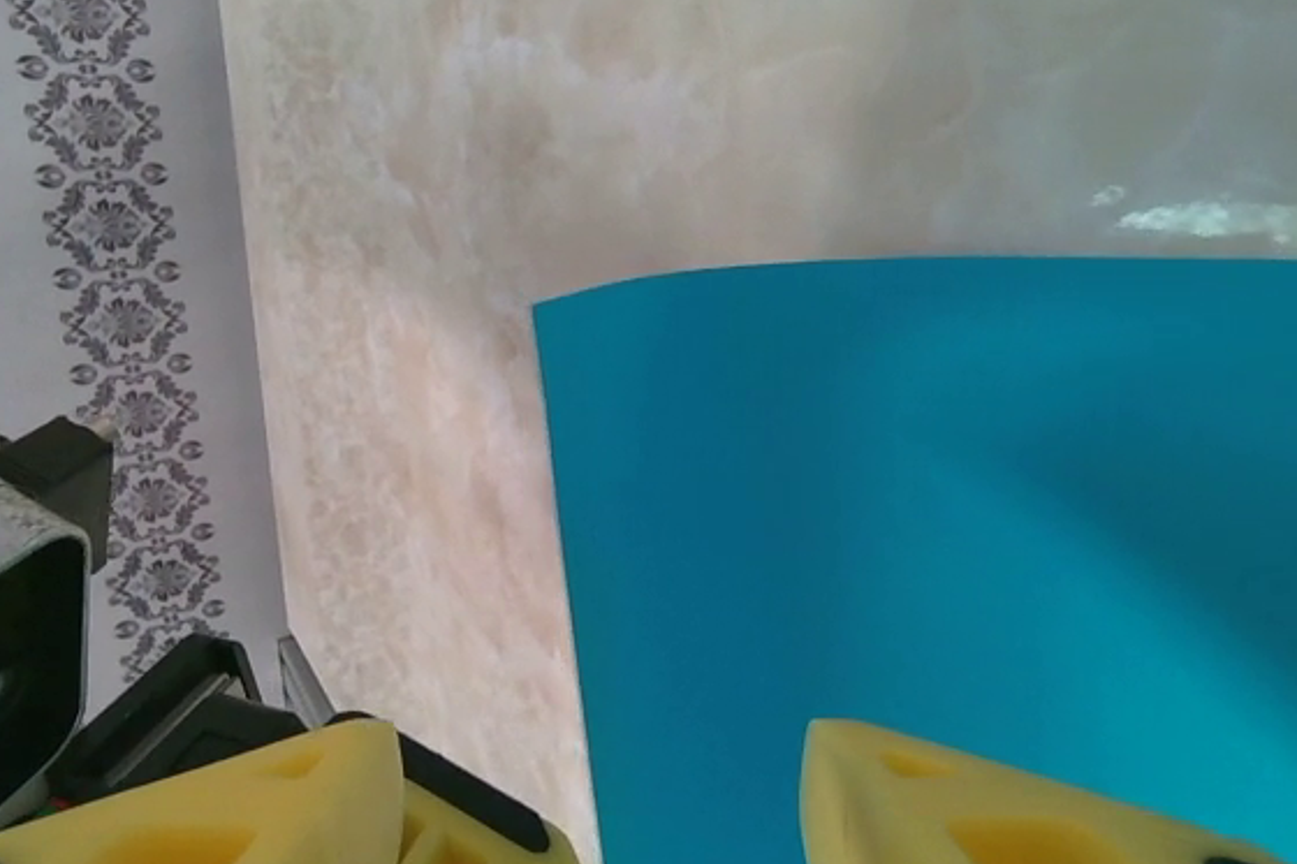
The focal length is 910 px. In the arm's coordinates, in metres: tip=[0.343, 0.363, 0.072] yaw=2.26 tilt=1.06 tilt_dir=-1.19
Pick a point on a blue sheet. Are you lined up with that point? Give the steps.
Blue sheet: at (1006, 510)
Going straight down, the gripper lands at: (985, 634)
Gap right in the image ≈ 0.002 m
Gap up in the image ≈ 0.018 m
Image right, in the arm's axes = (cos(yaw), sin(yaw)) = (cos(2.26), sin(2.26)) = (-0.636, 0.772)
Image up, in the arm's axes = (-sin(yaw), cos(yaw)) = (-0.772, -0.636)
Move = gap right * image right + gap up * image up = 0.002 * (-0.636, 0.772) + 0.018 * (-0.772, -0.636) = (-0.015, -0.010) m
New position = tip + move = (0.343, 0.363) + (-0.015, -0.010) = (0.328, 0.353) m
Length of the move = sqrt((-0.015)^2 + (-0.010)^2) = 0.018 m
Lined up (within 0.02 m)? 0.018 < 0.02, so yes
